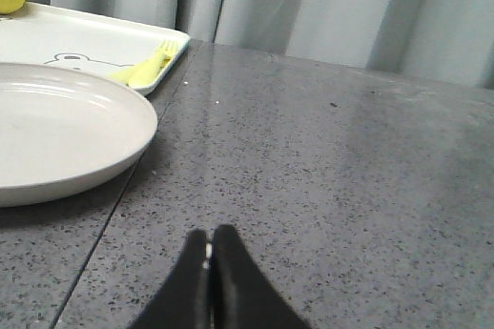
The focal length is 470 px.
Q1. Does the plate at pixel (11,131) have to be shifted right or left in the frame to come in line with the gripper?
A1. right

Q2. Are my jaws positioned on the right of the yellow fork at pixel (150,66)?
A2. yes

Q3. would the gripper's fingertips end up short of the plate at pixel (11,131) after going 30 centimetres forward?
A3. no

Q4. Toward the yellow fork at pixel (150,66) in the image: is the plate at pixel (11,131) moved up or down?
A4. up

